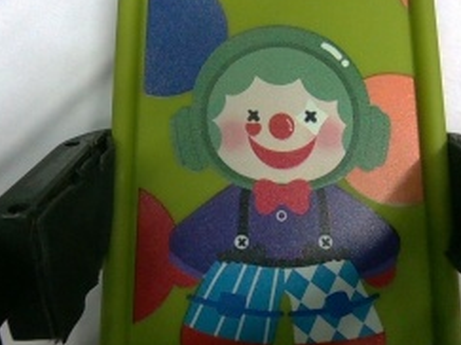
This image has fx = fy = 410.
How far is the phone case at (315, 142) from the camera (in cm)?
8.4
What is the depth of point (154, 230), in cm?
8.1
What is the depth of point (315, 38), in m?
0.09
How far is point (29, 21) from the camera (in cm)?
10.8
